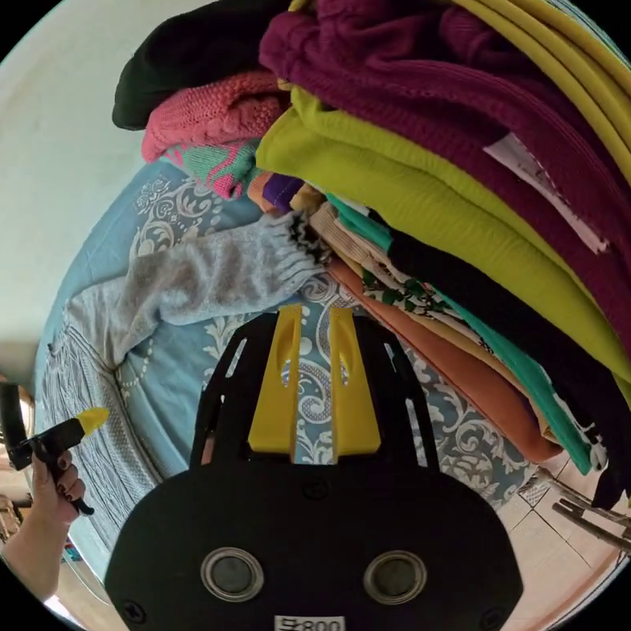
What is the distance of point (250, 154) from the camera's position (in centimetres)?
43.6

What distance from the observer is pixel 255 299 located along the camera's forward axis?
0.44 meters

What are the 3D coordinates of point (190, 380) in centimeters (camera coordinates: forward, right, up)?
(42.8, -26.5, -13.8)

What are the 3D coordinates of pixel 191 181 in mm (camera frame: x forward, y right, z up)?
(597, -404, 435)

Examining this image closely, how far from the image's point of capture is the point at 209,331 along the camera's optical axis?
1.468 feet

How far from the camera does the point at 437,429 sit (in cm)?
33.3

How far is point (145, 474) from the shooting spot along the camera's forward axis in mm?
383

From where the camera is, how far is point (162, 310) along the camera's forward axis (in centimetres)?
46.3

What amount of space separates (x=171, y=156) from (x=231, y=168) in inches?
11.20

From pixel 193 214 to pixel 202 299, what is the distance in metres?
0.28

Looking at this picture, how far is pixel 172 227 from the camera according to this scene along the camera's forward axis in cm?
56.0

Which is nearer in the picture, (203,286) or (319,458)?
(319,458)

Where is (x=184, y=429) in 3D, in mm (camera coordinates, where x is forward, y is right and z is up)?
(406, -284, -245)

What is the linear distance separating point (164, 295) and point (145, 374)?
0.680 ft

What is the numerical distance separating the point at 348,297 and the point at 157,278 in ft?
1.52

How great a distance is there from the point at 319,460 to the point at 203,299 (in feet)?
1.31

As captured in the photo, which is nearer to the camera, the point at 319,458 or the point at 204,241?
the point at 319,458

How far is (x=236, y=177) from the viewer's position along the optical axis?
0.47 metres

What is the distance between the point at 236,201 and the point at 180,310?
1.015 feet

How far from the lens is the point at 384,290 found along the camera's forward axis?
0.29 metres
